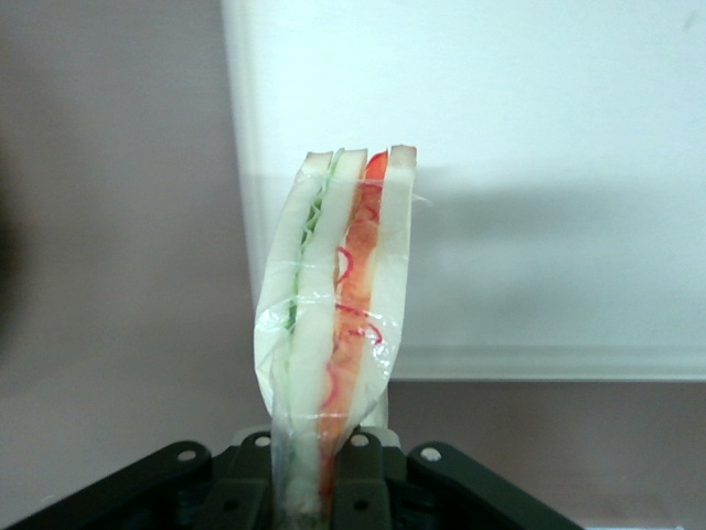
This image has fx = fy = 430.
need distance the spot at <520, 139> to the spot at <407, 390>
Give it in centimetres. approx. 17.8 centimetres
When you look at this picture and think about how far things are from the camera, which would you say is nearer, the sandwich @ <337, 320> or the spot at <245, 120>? the sandwich @ <337, 320>
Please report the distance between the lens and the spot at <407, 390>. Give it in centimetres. approx. 30.1 centimetres
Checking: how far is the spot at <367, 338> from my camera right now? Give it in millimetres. approx. 125 millimetres
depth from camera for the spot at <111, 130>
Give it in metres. approx. 0.257 metres
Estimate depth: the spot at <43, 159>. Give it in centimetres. approx. 26.5 centimetres
